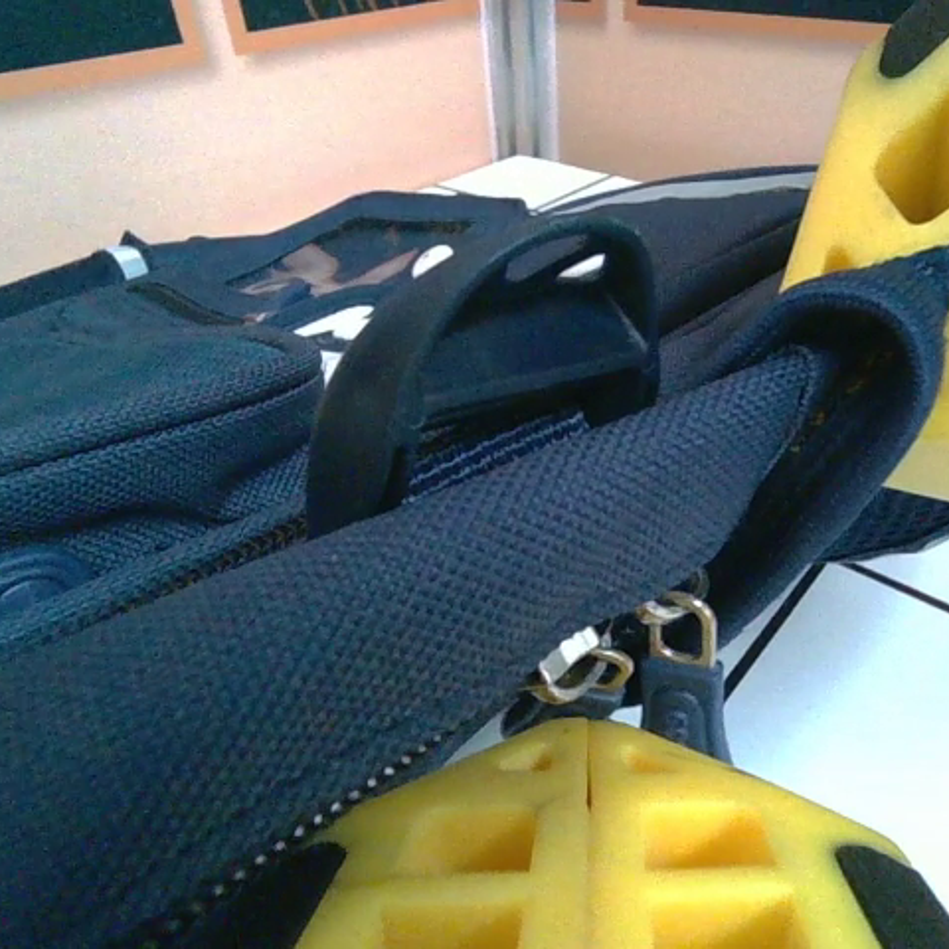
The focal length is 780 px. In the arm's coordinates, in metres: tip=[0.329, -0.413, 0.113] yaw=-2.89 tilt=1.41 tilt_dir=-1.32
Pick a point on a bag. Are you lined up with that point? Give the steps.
Bag: at (125, 752)
Spot straight below the gripper: (579, 763)
Error right in the image ≈ -0.026 m
Error up in the image ≈ -0.028 m
Image right, in the arm's axes = (cos(yaw), sin(yaw)) = (cos(-2.89), sin(-2.89)) = (-0.969, -0.249)
Image up, in the arm's axes = (-sin(yaw), cos(yaw)) = (0.249, -0.969)
Move = error right × image right + error up × image up = -0.026 × (-0.969, -0.249) + (-0.028) × (0.249, -0.969) = (0.018, 0.034) m
Target = tip + move = (0.329, -0.413) + (0.018, 0.034) = (0.347, -0.379) m
Length of the move = √(0.018² + 0.034²) = 0.038 m
Lined up (within 0.02 m)? 0.038 ≥ 0.02, so no
